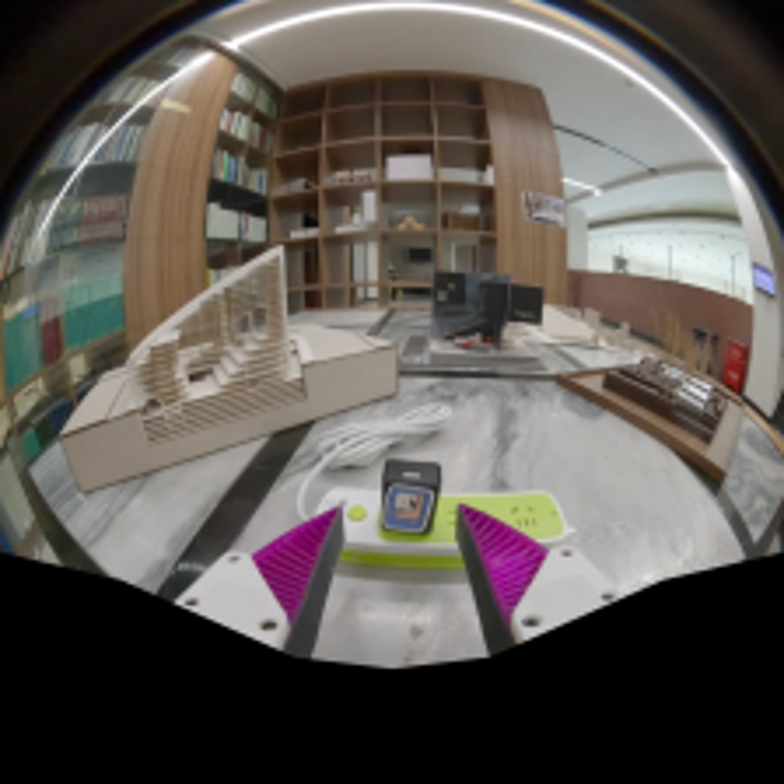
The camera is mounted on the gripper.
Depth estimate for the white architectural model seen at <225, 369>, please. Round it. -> 37 centimeters
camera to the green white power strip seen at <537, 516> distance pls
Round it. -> 21 centimeters
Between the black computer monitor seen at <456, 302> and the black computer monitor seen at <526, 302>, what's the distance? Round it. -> 22 centimeters
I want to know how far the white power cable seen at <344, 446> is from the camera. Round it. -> 31 centimeters
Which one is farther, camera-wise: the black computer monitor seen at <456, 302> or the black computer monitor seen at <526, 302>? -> the black computer monitor seen at <456, 302>
